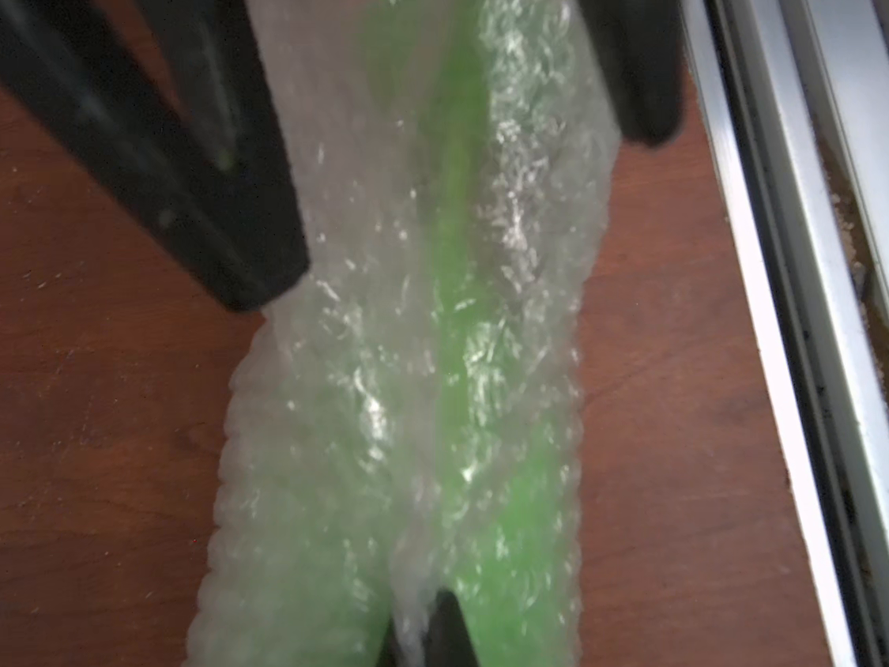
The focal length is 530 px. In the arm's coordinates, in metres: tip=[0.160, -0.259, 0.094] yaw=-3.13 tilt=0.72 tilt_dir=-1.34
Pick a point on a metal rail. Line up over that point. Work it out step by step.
Metal rail: at (832, 310)
Spot straight below the gripper: (479, 528)
Offset right in the picture ~ 0.116 m
Offset up in the picture ~ 0.064 m
Picture right, in the arm's axes = (cos(yaw), sin(yaw)) = (cos(-3.13), sin(-3.13)) = (-1.000, -0.012)
Picture up, in the arm's axes = (-sin(yaw), cos(yaw)) = (0.012, -1.000)
Move = offset right * picture right + offset up * picture up = 0.116 * (-1.000, -0.012) + 0.064 * (0.012, -1.000) = (-0.115, -0.065) m
New position = tip + move = (0.160, -0.259) + (-0.115, -0.065) = (0.045, -0.324) m
Length of the move = sqrt((-0.115)**2 + (-0.065)**2) = 0.132 m
Lined up before moving (within 0.02 m)? 0.132 >= 0.02, so no
